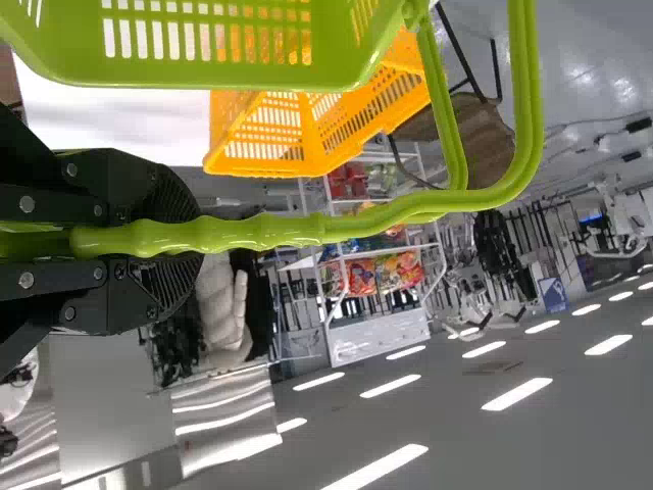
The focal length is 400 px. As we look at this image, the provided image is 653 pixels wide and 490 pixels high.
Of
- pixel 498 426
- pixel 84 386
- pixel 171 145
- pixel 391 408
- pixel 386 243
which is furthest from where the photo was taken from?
pixel 391 408

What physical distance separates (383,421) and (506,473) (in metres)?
2.185

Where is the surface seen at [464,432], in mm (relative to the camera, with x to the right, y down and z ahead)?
(1486, 2046, 4253)

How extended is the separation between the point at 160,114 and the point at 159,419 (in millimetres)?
3718

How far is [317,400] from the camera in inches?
277.16

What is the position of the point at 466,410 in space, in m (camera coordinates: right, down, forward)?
(1.718, 2.070, 4.851)

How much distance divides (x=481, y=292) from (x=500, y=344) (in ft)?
15.843

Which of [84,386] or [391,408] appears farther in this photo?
[391,408]

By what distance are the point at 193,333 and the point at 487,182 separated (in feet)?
9.036

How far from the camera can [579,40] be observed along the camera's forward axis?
86.61 inches

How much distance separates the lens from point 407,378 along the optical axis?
7.053 meters

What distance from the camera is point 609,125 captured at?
3.797 metres

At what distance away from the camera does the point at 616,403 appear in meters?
4.059

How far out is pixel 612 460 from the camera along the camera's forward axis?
3.053 meters

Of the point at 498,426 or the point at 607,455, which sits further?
the point at 498,426

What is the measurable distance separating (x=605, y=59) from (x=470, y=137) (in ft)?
4.135

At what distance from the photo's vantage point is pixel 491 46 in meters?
2.016

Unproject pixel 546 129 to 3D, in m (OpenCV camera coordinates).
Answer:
(1.974, -1.003, 3.557)

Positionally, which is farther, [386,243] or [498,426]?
[498,426]

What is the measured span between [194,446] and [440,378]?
4262 mm

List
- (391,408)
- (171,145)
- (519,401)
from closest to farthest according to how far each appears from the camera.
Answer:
(171,145) → (519,401) → (391,408)

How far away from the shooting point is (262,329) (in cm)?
373.9

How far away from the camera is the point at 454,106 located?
5.895 feet
